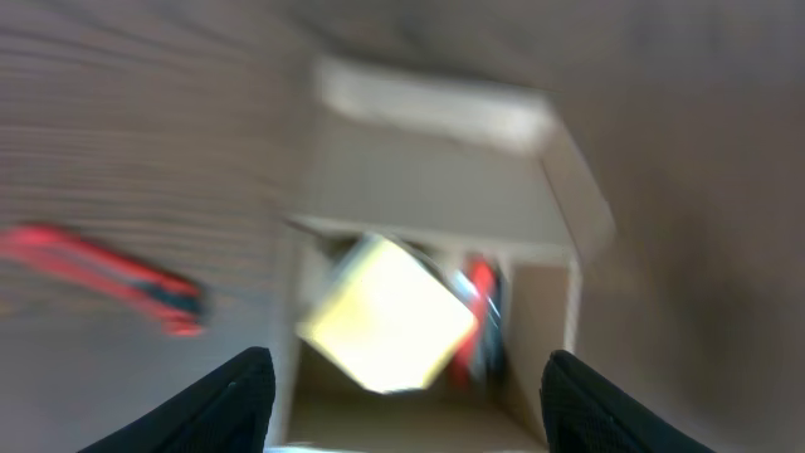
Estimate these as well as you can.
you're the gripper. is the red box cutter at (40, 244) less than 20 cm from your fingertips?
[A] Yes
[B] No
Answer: [B] No
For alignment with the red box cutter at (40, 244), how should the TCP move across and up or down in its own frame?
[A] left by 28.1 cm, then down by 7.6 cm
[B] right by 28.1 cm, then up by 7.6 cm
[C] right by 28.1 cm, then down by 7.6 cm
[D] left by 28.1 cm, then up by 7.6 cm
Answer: [A] left by 28.1 cm, then down by 7.6 cm
